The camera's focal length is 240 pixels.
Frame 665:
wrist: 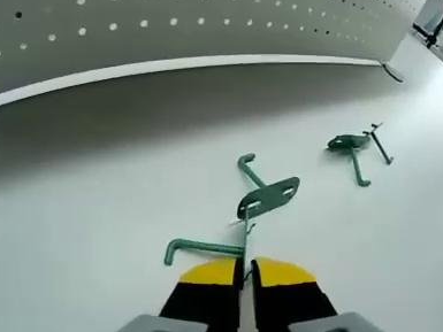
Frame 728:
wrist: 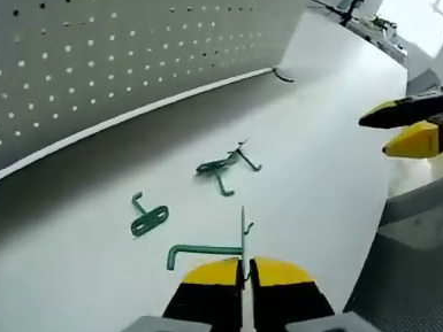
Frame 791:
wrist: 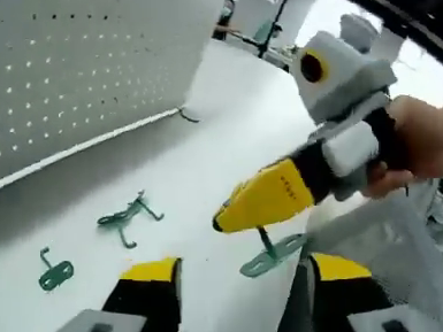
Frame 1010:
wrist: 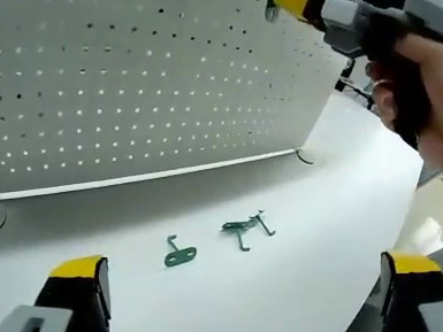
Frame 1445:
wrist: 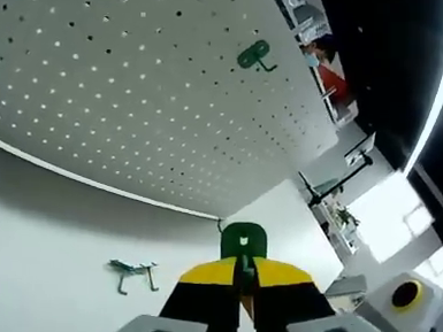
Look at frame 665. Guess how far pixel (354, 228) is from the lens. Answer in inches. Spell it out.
Six inches
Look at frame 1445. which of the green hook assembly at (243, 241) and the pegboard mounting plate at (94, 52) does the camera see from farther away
The pegboard mounting plate
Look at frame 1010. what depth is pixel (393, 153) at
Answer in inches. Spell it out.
Thirty-nine inches
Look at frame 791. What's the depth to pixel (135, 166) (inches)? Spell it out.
Fourteen inches
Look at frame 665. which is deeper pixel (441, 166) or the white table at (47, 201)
Pixel (441, 166)
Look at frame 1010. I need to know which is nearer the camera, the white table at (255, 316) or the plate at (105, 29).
The plate
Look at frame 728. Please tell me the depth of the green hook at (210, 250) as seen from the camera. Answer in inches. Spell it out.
Nine inches
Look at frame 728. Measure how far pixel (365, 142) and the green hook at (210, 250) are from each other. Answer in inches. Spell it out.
Sixteen inches
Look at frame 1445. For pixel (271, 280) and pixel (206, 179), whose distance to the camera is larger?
Pixel (206, 179)
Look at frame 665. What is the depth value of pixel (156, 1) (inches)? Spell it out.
Six inches
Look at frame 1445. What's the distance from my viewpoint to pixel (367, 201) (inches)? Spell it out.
One hundred seventy-seven inches
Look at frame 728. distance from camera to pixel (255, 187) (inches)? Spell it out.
Twelve inches
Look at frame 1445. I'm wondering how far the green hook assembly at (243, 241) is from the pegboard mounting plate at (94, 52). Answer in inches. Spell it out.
Nine inches
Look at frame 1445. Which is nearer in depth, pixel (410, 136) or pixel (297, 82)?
Pixel (297, 82)
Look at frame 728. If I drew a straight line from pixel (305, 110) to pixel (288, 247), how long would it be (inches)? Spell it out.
Twelve inches
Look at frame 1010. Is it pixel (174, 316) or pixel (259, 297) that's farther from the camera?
Pixel (259, 297)
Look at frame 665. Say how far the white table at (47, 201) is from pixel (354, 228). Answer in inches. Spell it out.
Eight inches
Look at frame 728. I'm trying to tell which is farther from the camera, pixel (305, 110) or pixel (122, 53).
Pixel (305, 110)
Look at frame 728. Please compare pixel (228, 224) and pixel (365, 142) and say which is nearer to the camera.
Pixel (228, 224)
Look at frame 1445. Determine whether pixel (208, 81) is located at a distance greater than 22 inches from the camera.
No
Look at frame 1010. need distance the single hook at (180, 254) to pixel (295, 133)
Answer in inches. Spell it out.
Seventeen inches
